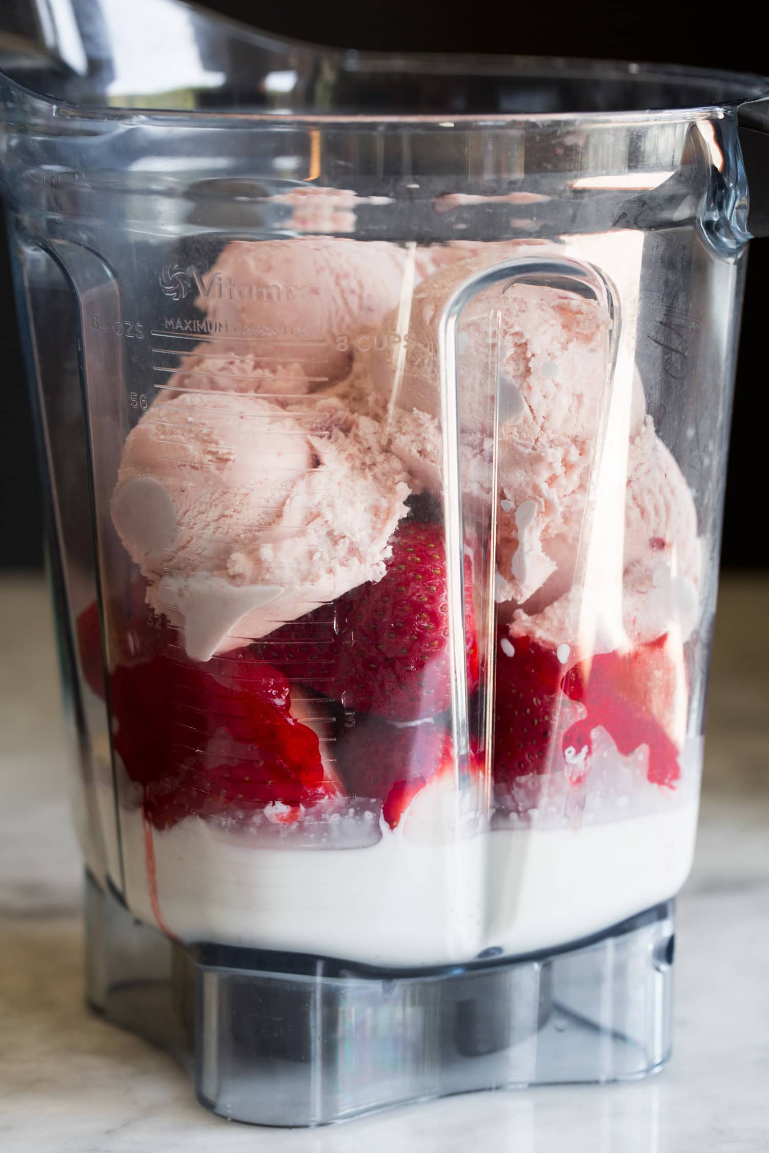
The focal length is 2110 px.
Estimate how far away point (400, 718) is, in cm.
42.4
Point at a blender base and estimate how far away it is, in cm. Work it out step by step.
Position in the image: (382, 1015)
Endpoints: (91, 1006), (668, 1020)
Size in pixels = sqrt((668 - 91)^2 + (1020 - 1006)^2) = 577 px
Physical size: about 12.5 cm
Distance from the camera = focal length * physical size / size in pixels = 2110 * 12.5 / 577 = 45.7 cm
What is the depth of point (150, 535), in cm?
42.7
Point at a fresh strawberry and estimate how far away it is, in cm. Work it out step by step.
Position in the image: (212, 738)
Endpoints: (111, 697), (335, 784)
Size in pixels = sqrt((335 - 111)^2 + (784 - 697)^2) = 240 px
Physical size: about 4.9 cm
Distance from the camera = focal length * physical size / size in pixels = 2110 * 4.9 / 240 = 43.1 cm
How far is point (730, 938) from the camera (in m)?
0.538
